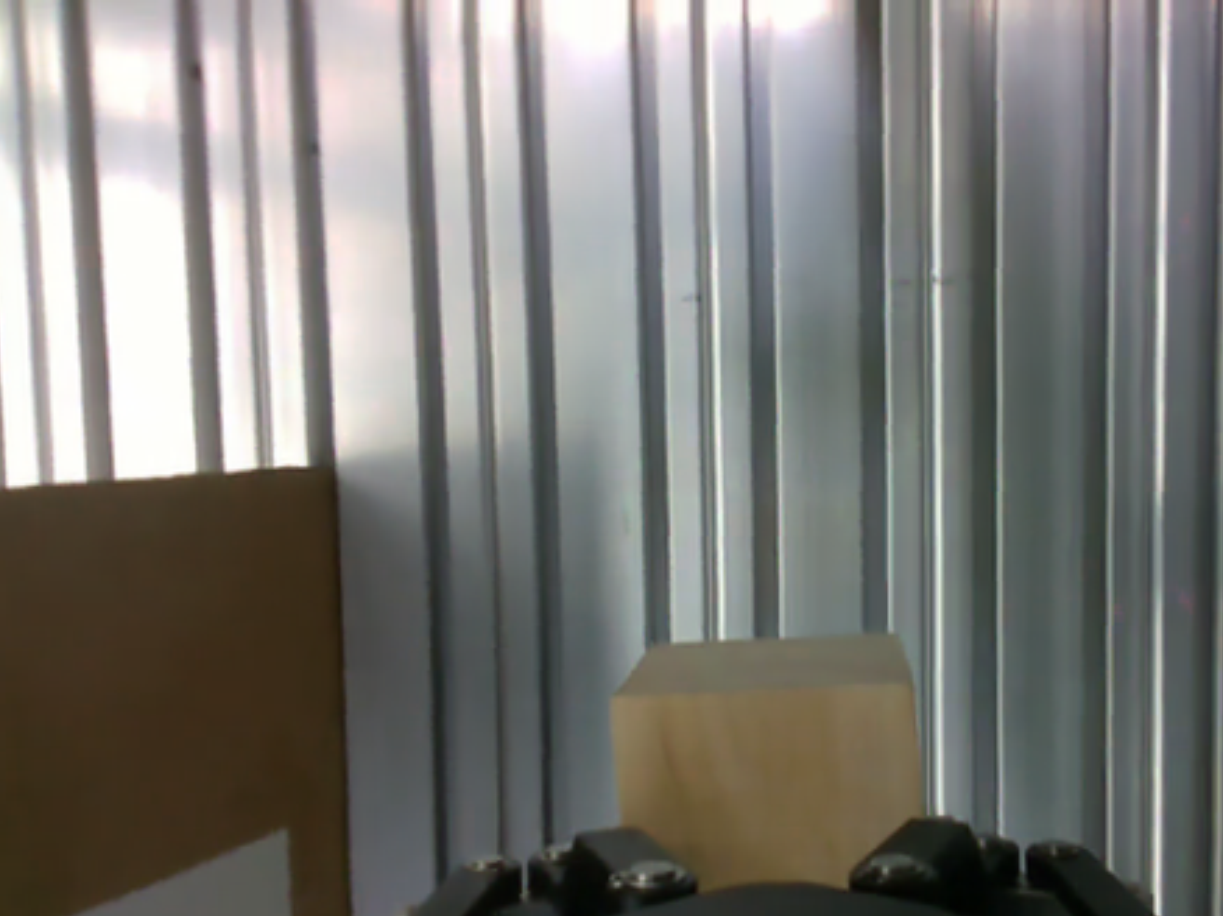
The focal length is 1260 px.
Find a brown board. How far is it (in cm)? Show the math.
Pixel: (121, 741)
Edges: (106, 484), (120, 894)
Span in the image = sqrt((120 - 106)^2 + (894 - 484)^2) = 410 px
Actual span ≈ 12.3 cm
Depth = focal length * actual span / span in the image = 1260 * 12.3 / 410 = 37.8 cm
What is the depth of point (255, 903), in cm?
43.1
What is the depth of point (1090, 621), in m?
0.460
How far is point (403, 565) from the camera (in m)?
0.461
